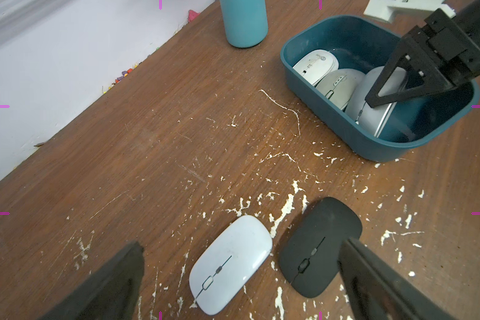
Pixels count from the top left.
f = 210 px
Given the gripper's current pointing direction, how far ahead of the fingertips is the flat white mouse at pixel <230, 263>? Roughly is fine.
0.09 meters

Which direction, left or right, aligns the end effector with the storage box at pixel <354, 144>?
right

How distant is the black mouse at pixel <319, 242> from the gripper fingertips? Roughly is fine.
0.18 meters

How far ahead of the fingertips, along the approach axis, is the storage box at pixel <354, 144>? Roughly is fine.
0.18 meters

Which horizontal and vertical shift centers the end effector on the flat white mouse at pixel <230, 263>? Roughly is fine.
0.01 meters left and 0.15 meters down

